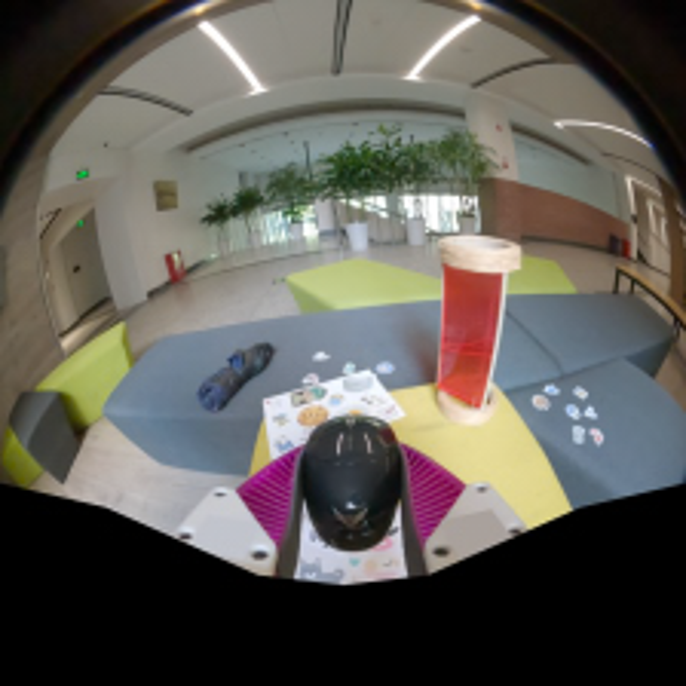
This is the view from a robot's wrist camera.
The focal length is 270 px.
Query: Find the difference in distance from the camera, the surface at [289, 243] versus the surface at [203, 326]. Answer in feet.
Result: Roughly 11.1 ft.
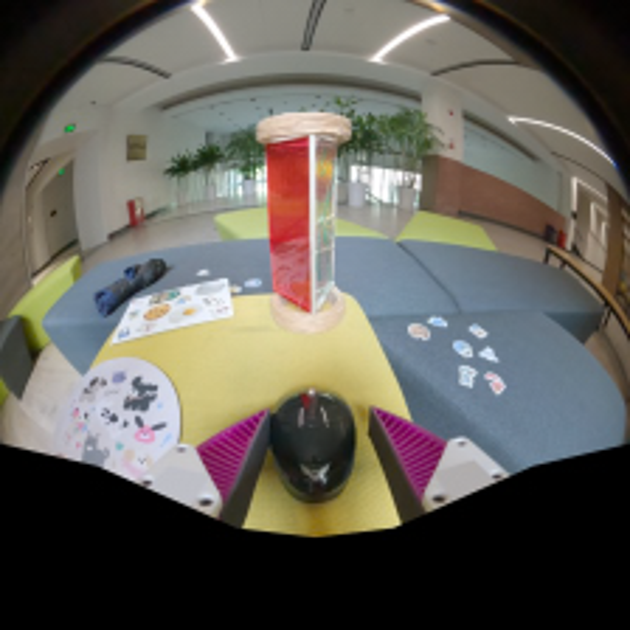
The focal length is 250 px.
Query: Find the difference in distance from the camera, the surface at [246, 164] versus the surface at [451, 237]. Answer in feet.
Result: Roughly 14.0 ft.
